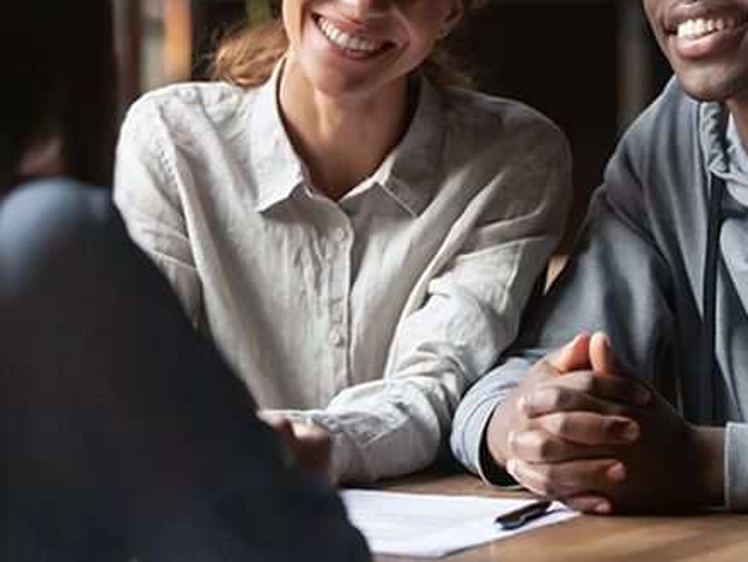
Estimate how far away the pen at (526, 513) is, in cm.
225.1
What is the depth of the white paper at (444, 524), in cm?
224.3
